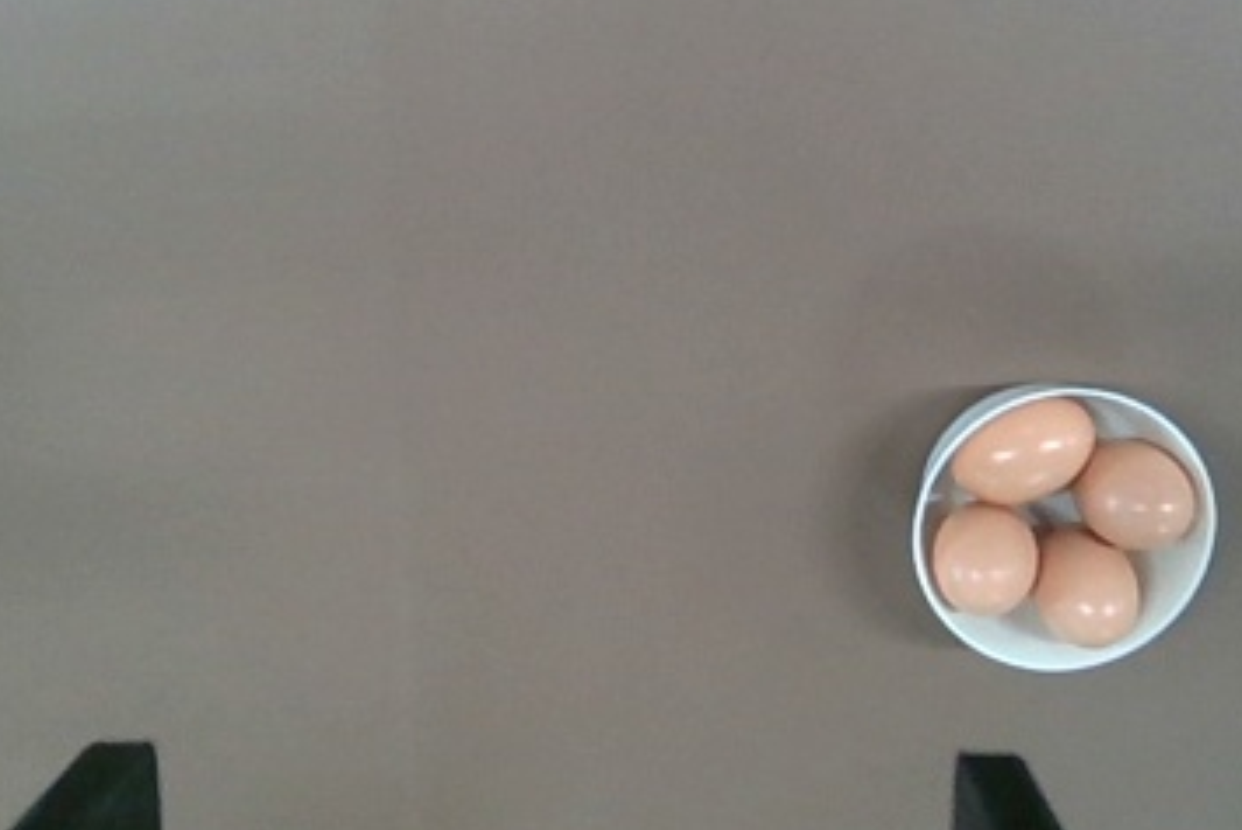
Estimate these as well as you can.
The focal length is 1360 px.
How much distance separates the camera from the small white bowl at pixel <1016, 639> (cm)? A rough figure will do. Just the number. 54
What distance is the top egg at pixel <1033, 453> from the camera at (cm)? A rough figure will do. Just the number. 53
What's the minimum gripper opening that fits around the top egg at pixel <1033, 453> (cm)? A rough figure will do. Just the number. 4
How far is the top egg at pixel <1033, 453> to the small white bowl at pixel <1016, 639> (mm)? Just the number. 78
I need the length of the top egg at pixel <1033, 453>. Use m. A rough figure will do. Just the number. 0.05
